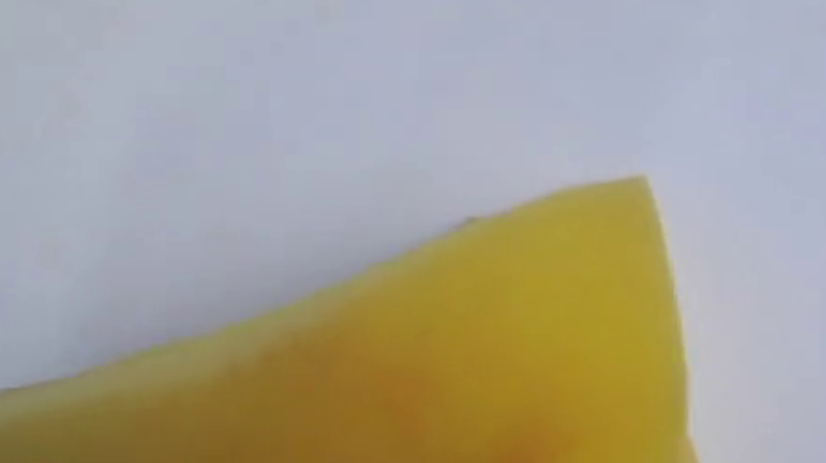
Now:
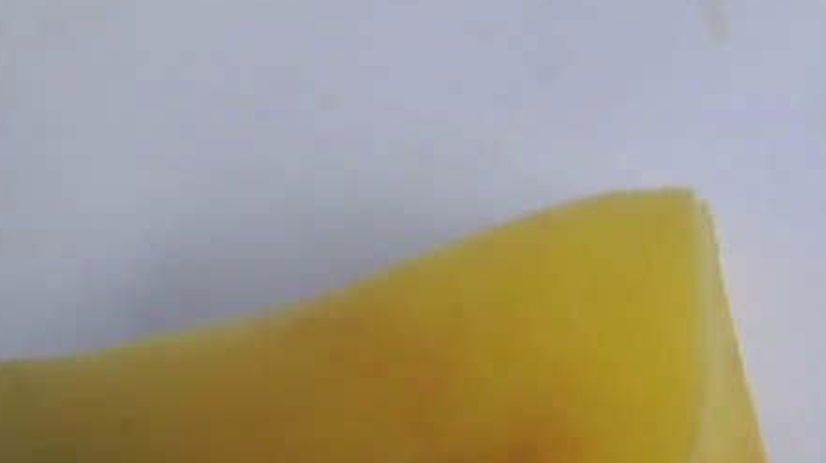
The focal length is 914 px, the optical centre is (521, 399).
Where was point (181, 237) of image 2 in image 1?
out of view
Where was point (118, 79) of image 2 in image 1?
out of view
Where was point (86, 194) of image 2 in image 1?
out of view
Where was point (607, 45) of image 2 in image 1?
[67, 26]
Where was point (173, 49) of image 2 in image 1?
out of view
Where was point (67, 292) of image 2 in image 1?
out of view
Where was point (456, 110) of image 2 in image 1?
out of view
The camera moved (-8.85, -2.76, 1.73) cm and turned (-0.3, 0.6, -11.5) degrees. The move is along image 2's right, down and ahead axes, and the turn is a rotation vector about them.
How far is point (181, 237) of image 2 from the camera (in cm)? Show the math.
In image 1: out of view, so can't triangulate
Depth by eye ≈ 17.6 cm
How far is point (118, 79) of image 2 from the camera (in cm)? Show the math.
In image 1: out of view, so can't triangulate
Depth by eye ≈ 17.9 cm
